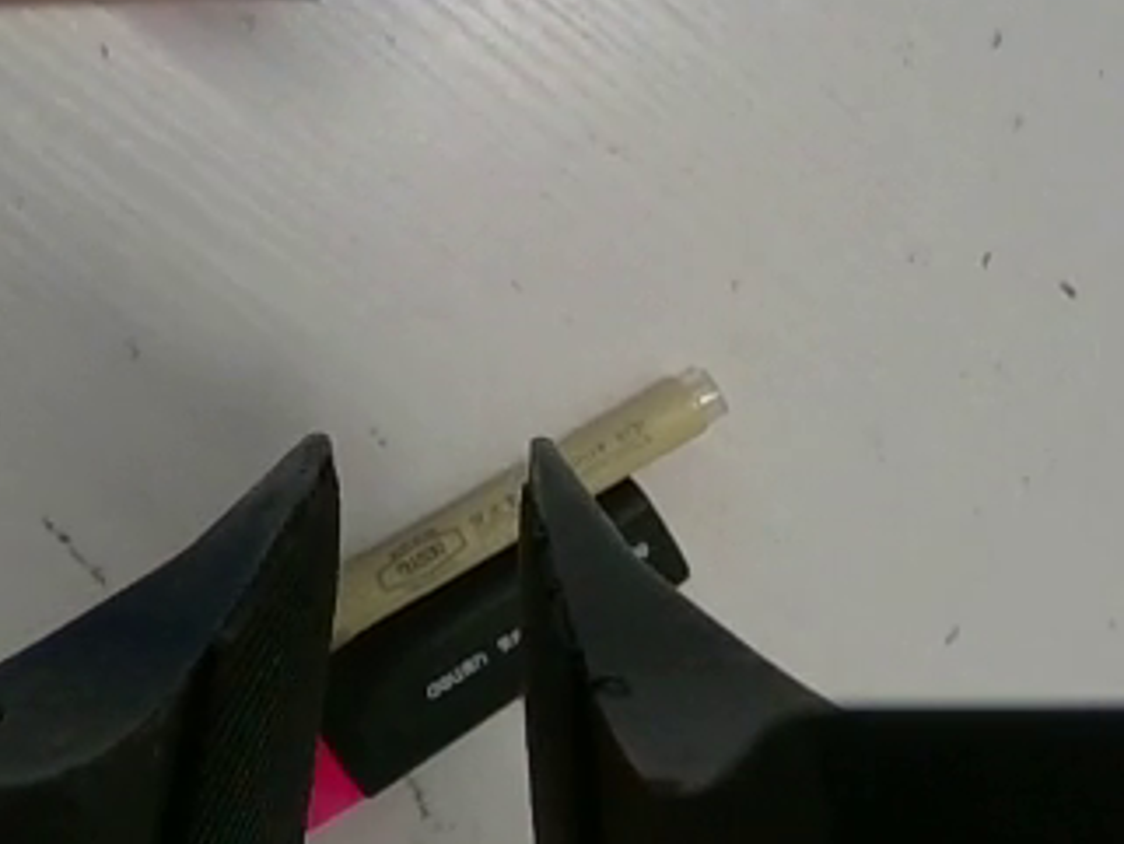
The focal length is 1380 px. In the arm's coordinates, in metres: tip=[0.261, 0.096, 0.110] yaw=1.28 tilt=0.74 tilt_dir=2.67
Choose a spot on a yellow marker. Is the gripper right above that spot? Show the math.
Yellow marker: at (674, 414)
Going straight down, the gripper lands at: (360, 316)
Gap right in the picture ≈ 0.058 m
Gap up in the picture ≈ -0.018 m
Picture right, in the arm's axes = (cos(yaw), sin(yaw)) = (cos(1.28), sin(1.28)) = (0.287, 0.958)
Picture up, in the arm's axes = (-sin(yaw), cos(yaw)) = (-0.958, 0.287)
Move = gap right × picture right + gap up × picture up = 0.058 × (0.287, 0.958) + (-0.018) × (-0.958, 0.287) = (0.034, 0.050) m
New position = tip + move = (0.261, 0.096) + (0.034, 0.050) = (0.295, 0.146) m
Distance to move = √(0.034² + 0.050²) = 0.060 m
Lined up (within 0.02 m)? 0.060 ≥ 0.02, so no
